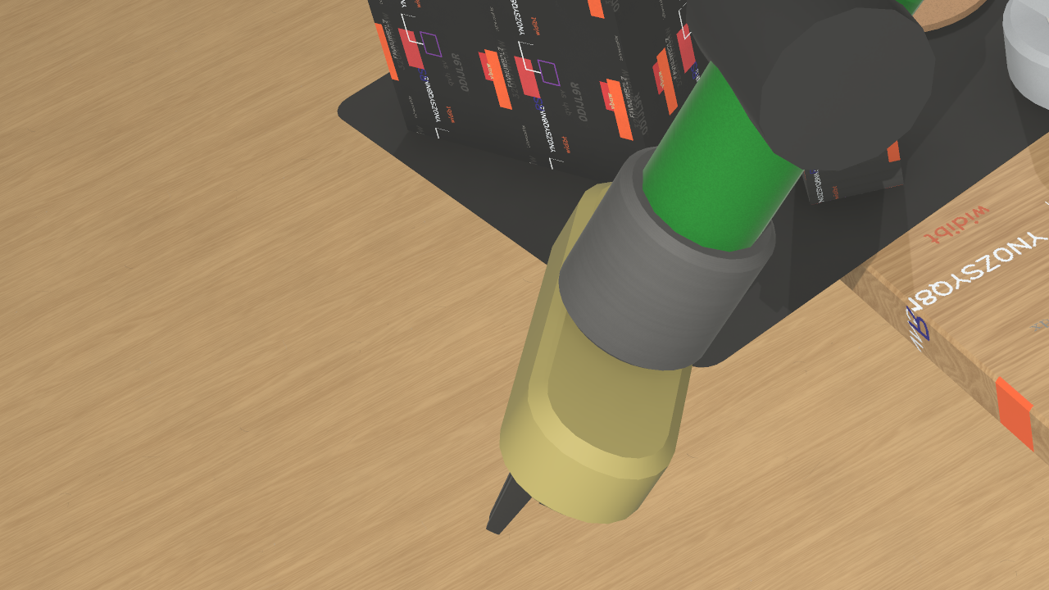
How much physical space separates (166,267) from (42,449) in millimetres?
255

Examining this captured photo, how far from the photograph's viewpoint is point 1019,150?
4.056ft

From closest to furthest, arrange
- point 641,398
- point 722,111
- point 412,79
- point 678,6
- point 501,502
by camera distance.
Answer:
point 722,111 → point 641,398 → point 501,502 → point 678,6 → point 412,79

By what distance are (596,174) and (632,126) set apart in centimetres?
5.0

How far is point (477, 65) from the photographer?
128.3 cm

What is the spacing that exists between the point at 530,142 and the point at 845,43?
0.596 meters

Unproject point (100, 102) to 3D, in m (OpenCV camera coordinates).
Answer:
(-0.462, -0.210, 2.739)

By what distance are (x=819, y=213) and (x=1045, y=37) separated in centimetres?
14.3

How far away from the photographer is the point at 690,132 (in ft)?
2.483

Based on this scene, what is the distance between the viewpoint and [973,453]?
2074 millimetres

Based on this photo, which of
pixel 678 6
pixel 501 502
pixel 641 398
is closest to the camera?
pixel 641 398

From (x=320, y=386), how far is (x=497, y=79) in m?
1.063

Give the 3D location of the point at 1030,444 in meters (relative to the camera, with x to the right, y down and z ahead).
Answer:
(0.226, 0.067, 1.122)

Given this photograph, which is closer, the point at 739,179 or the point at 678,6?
the point at 739,179

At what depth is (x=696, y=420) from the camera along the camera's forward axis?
2173 mm

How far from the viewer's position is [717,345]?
3.864 ft

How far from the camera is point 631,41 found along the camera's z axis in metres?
1.212

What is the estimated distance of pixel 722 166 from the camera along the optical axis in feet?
2.466

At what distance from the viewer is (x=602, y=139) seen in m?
1.263

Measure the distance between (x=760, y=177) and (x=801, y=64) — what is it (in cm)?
5.3

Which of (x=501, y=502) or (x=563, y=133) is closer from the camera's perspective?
(x=501, y=502)

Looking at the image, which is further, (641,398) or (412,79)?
(412,79)

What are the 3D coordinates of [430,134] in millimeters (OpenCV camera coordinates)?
(-50, -86, 1346)
